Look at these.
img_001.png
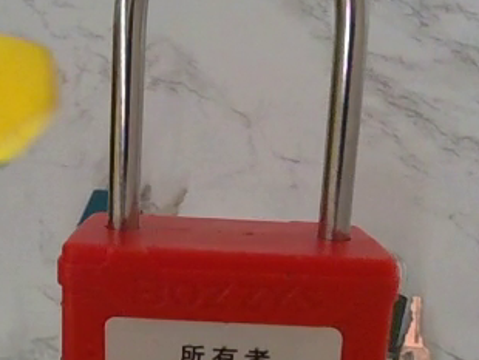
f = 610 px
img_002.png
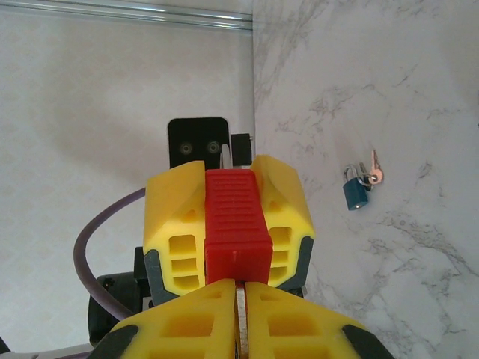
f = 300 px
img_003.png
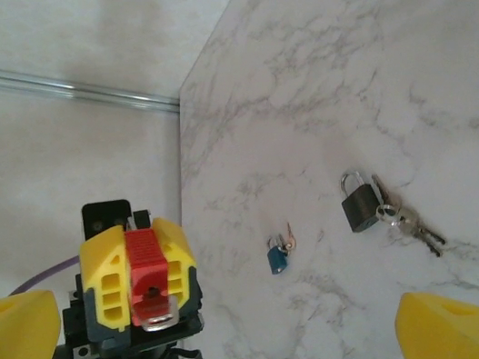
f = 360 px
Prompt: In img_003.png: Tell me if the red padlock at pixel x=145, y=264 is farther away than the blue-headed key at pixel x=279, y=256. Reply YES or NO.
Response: NO

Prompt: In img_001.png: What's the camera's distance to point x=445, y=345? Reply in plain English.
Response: Relative to the camera, point x=445, y=345 sits at a depth of 27.0 cm.

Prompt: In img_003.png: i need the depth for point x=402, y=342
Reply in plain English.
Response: Point x=402, y=342 sits 9.4 cm from the camera.

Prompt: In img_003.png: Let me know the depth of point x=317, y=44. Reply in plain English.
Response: From where the picture was taken, point x=317, y=44 is about 37.6 cm away.

